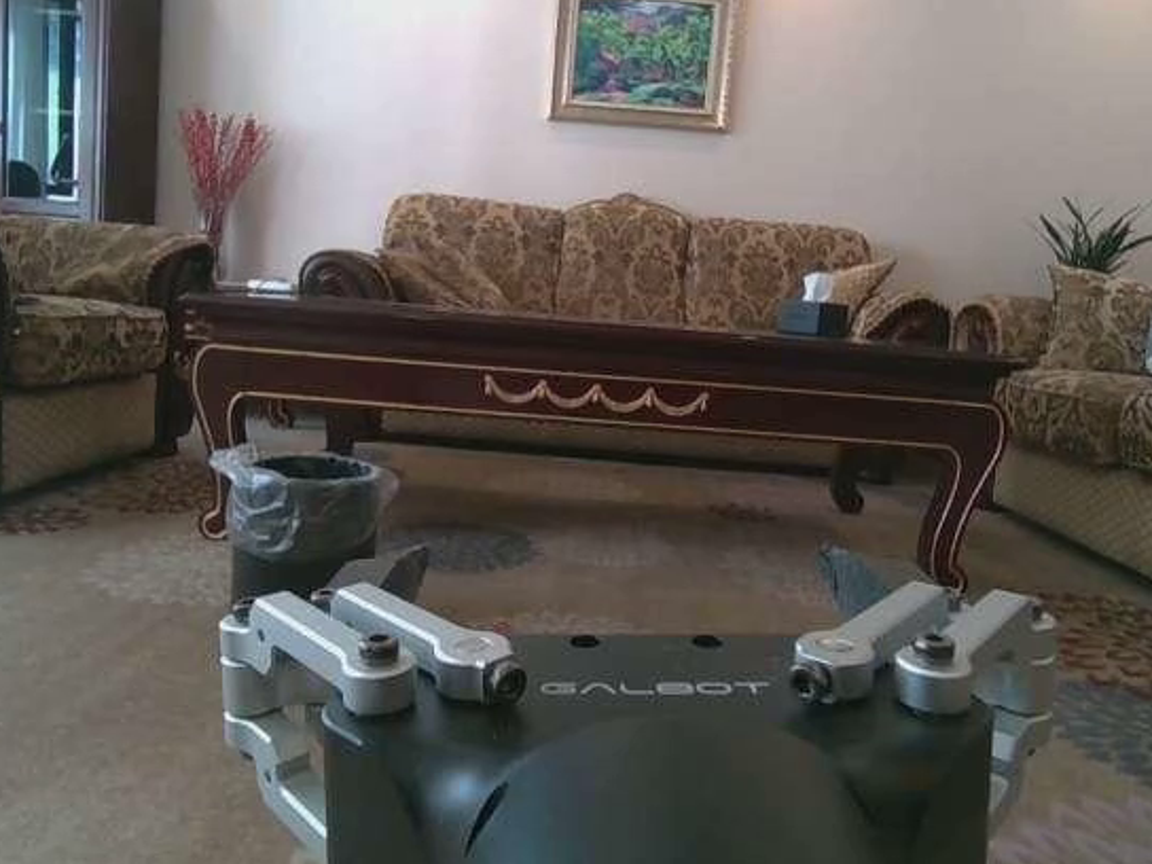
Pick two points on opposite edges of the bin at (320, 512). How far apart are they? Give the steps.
Real size ~ 23.1 cm
Edge pixels: (228, 525), (387, 503)
Apparent size = sqrt((387 - 228)**2 + (525 - 503)**2) = 161 px
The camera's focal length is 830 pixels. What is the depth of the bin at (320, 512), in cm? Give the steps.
Depth = focal length * real size / apparent size = 830 * 23.1 / 161 = 119.1 cm
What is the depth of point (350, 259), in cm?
287.1
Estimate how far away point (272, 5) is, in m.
3.720
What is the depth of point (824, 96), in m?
3.677
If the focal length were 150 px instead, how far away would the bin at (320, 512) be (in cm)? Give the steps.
Depth = focal length * real size / apparent size = 150 * 23.1 / 161 = 21.5 cm
